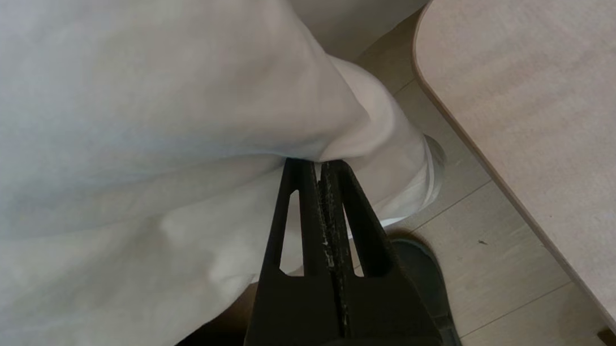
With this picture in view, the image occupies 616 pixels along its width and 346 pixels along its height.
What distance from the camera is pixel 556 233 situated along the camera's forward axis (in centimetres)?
13.4

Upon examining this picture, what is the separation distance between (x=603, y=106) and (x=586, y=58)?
0.02m

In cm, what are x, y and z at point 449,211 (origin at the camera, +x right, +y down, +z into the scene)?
(24.6, 6.7, 64.5)

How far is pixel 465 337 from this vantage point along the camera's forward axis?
2.242 ft

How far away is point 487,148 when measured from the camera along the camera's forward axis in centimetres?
13.4

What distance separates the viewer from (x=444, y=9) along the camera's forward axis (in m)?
0.13

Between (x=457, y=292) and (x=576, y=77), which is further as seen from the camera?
(x=457, y=292)

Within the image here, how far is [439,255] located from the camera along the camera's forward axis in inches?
26.08

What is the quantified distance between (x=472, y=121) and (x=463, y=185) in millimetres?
542

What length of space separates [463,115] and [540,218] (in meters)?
0.05

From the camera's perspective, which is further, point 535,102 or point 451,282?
point 451,282

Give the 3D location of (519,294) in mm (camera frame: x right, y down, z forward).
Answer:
(373, 215, 650)

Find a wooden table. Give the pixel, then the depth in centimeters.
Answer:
[551,89], 12.7 centimeters

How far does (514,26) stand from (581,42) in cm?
2.1

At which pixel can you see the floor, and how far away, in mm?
(494, 247), 643 mm

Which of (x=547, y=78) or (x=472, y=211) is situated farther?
(x=472, y=211)

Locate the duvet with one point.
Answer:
(116,118)

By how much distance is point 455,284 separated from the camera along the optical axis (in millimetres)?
667

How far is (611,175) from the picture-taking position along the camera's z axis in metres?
0.13

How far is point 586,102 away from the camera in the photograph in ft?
0.41
